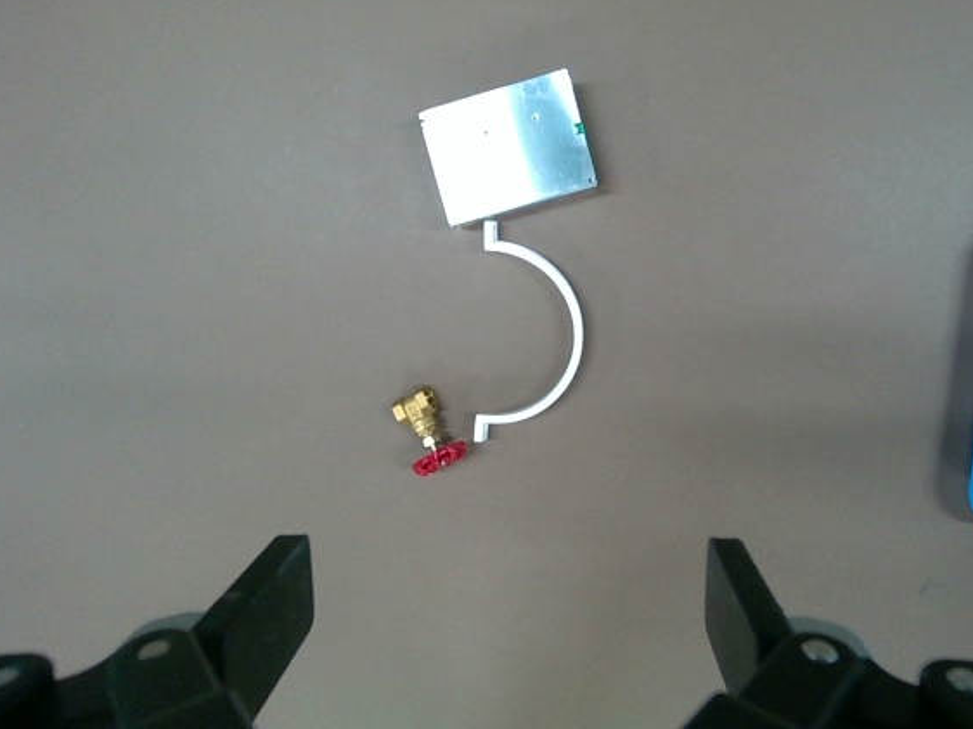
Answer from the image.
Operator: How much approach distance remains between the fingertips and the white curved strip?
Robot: 0.430 m
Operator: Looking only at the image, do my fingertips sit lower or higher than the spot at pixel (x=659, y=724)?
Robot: higher
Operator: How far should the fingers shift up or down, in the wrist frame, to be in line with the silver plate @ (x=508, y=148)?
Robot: 0.171 m up
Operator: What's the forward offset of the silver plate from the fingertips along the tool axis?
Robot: 0.411 m
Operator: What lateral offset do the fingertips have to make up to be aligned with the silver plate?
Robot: 0.026 m left
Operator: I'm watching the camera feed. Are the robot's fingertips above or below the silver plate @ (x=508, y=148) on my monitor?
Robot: below
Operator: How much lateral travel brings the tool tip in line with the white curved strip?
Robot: 0.040 m left
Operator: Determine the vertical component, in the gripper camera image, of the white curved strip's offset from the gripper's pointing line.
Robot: 0.091 m up
